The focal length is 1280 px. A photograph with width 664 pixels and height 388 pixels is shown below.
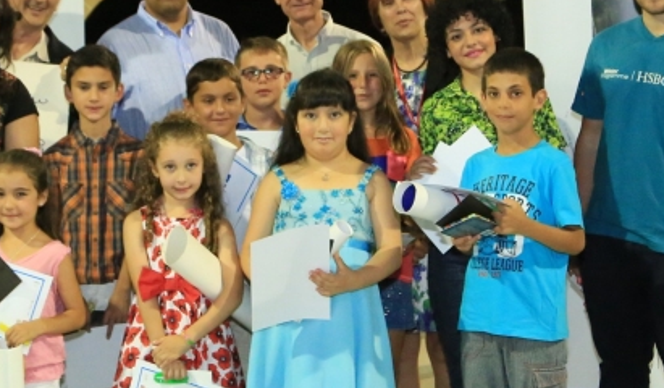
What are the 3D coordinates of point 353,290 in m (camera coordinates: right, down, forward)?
(0.06, 0.26, 3.46)

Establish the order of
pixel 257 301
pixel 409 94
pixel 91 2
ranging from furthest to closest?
pixel 91 2 > pixel 409 94 > pixel 257 301

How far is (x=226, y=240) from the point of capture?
11.9ft

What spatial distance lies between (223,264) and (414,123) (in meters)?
0.93

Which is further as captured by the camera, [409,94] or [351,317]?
[409,94]

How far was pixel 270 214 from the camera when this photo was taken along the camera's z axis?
3574 mm

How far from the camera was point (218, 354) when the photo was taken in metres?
3.60

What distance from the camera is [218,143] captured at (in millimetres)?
3842

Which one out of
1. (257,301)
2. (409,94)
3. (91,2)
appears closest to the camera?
(257,301)

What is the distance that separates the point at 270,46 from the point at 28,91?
0.87 metres

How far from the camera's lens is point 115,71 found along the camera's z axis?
3.96 metres

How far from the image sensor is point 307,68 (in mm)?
4555

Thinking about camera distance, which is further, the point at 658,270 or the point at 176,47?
the point at 176,47

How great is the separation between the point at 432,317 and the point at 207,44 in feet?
4.59

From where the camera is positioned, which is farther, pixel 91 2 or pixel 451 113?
pixel 91 2

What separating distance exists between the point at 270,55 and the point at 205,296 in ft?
2.77

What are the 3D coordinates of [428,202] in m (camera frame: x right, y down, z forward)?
(0.25, 0.02, 3.29)

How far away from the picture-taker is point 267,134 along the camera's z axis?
401 cm

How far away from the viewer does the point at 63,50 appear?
4.68 meters

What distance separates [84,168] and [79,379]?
671mm

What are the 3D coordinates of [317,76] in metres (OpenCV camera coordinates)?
(-0.04, -0.32, 3.56)

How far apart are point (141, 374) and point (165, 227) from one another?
41 centimetres

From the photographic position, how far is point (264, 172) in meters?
3.97
